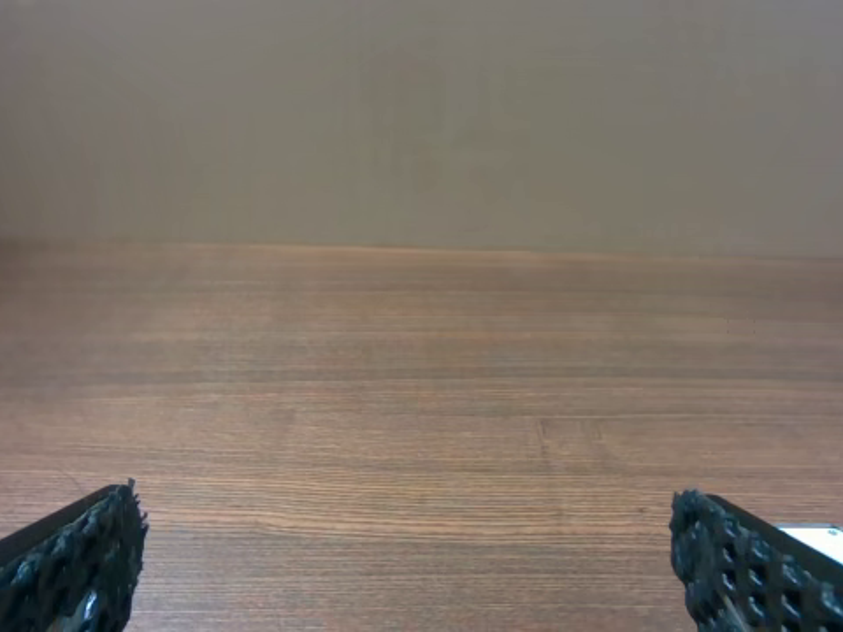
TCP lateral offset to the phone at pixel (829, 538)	right 21.6 centimetres
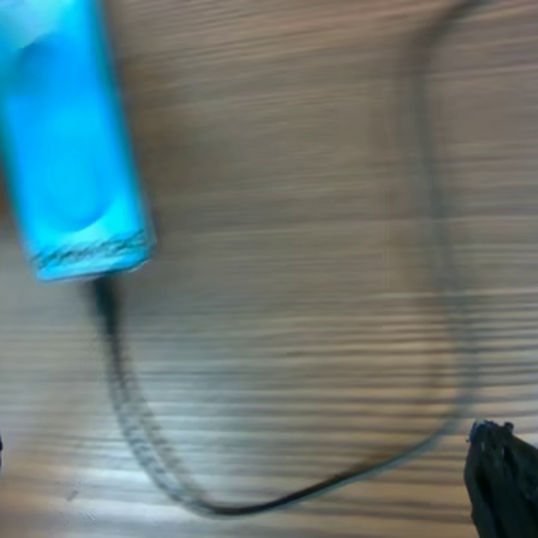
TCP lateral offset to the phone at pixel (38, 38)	left 9.8 centimetres
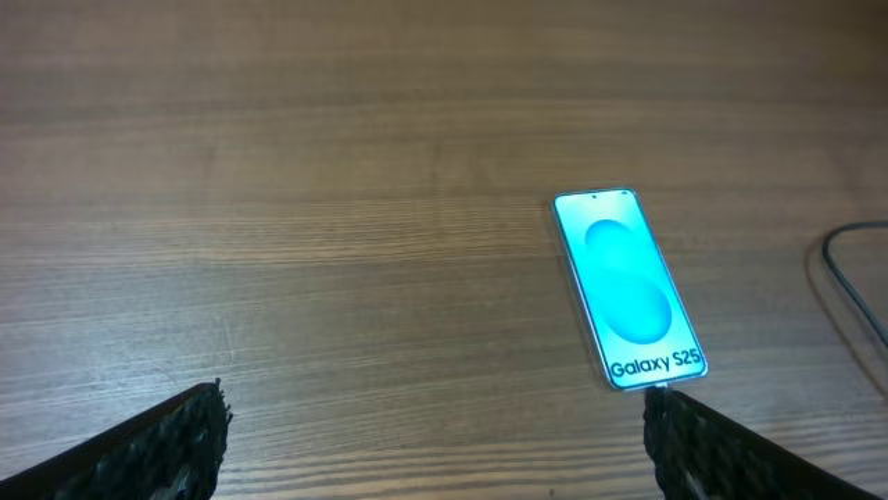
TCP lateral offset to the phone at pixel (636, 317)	right 13.1 centimetres
